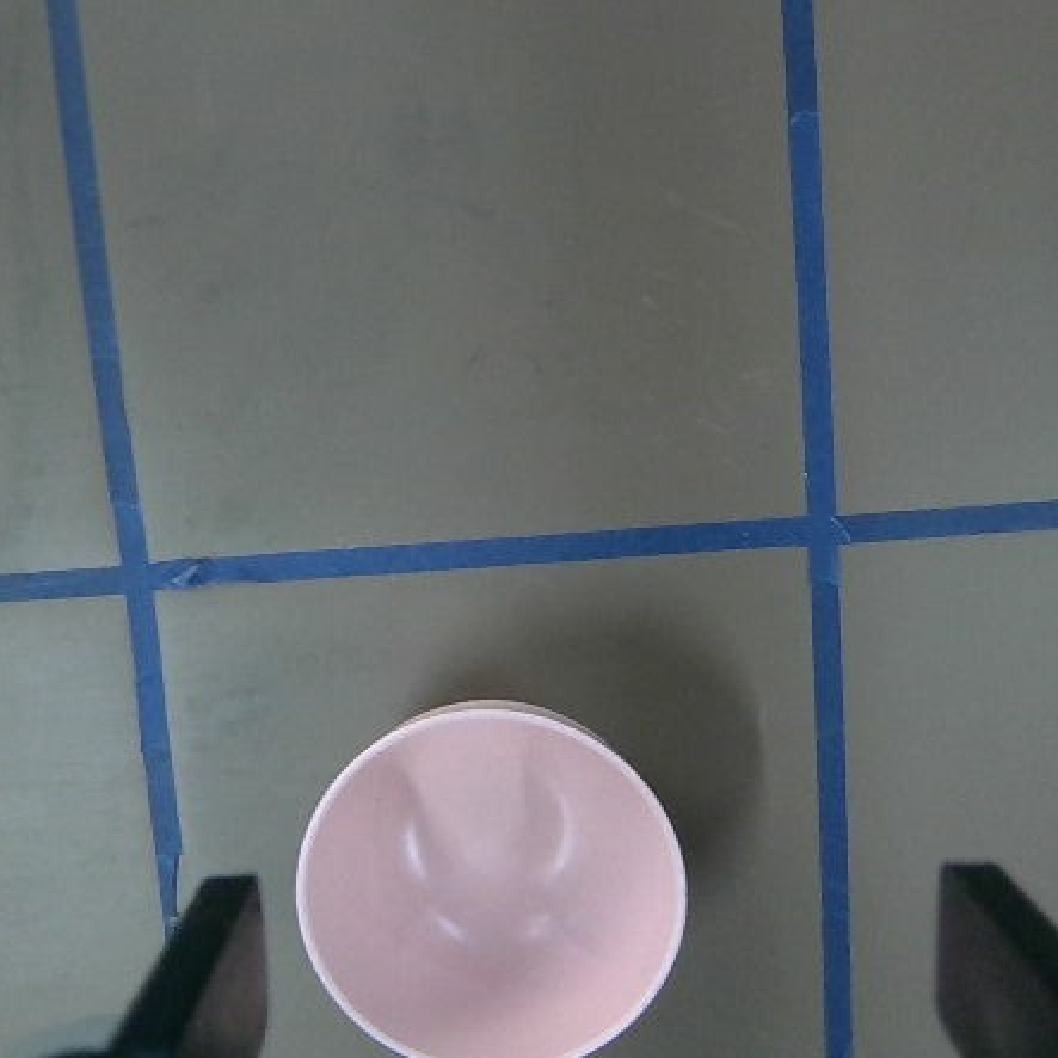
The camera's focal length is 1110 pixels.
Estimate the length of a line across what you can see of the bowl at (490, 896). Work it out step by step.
Physical span ≈ 11.9 cm
Edges: (297, 883), (686, 883)
Span in the image = 686 - 297 = 389 px
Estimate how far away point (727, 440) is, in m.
0.37
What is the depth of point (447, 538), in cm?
37.9
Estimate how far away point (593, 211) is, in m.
0.36
